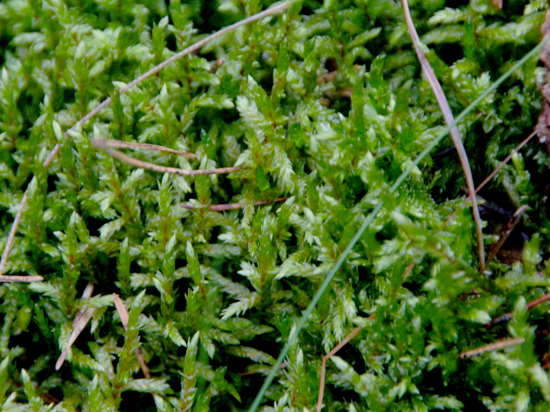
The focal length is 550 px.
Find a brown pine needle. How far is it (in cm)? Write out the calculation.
Location: (167, 168)
Edge pixels: (103, 150), (245, 168)
Span in the image = sqrt((245 - 103)**2 + (168 - 150)**2) = 143 px
Actual span ~ 3.8 cm
Depth = focal length * actual span / span in the image = 550 * 3.8 / 143 = 14.6 cm
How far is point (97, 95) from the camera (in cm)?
16.4
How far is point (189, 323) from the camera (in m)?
0.15
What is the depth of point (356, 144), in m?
0.14
